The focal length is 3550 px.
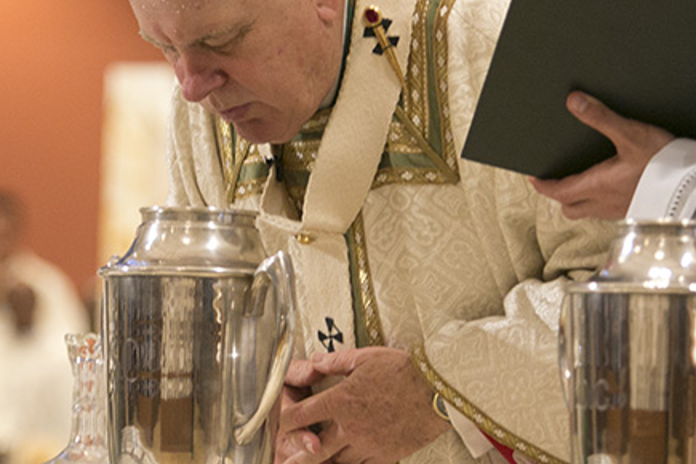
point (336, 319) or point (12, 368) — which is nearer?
point (336, 319)

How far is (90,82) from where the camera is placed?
19.4 metres

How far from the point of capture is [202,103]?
530 centimetres

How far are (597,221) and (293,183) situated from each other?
2.39ft

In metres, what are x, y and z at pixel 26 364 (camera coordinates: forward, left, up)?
(18.04, 1.63, -0.67)

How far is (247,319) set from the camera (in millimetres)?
3759

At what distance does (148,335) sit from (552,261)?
1623mm

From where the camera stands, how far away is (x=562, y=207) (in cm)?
458

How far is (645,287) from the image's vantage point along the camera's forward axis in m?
3.17

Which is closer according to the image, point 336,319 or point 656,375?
point 656,375

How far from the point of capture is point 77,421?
450 cm

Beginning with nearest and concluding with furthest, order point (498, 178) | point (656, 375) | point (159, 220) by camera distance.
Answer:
1. point (656, 375)
2. point (159, 220)
3. point (498, 178)

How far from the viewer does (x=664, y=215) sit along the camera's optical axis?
12.9ft

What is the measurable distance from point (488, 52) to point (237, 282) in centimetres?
176

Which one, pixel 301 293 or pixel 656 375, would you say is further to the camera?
pixel 301 293

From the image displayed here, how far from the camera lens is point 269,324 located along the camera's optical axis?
3796 millimetres

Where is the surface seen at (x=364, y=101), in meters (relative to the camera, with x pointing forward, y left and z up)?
(5.45, -0.02, 0.20)

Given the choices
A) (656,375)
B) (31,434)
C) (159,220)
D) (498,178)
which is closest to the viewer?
(656,375)

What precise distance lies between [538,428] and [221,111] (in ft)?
2.31

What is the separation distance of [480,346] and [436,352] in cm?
9

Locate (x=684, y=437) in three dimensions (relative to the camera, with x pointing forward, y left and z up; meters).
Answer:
(3.19, -0.30, -0.18)

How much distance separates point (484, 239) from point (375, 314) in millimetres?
225

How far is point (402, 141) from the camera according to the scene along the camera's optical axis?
217 inches
